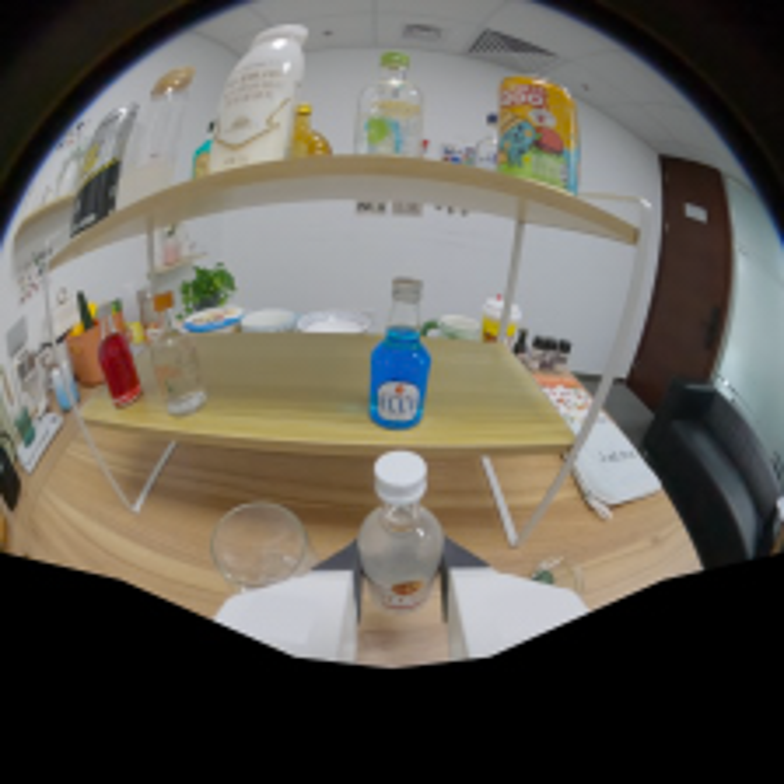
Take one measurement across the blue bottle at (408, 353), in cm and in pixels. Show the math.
Real size ≈ 3.5 cm
Edges: (372, 351), (428, 355)
Size in the image = sqrt((428 - 372)^2 + (355 - 351)^2) = 56 px
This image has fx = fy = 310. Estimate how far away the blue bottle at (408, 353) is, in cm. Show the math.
Distance = focal length * real size / size in the image = 310 * 3.5 / 56 = 19.4 cm
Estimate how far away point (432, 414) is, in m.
0.232
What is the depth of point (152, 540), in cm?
24.1
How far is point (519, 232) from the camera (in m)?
0.295
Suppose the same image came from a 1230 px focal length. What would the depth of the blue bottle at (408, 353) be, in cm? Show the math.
Distance = focal length * real size / size in the image = 1230 * 3.5 / 56 = 76.9 cm
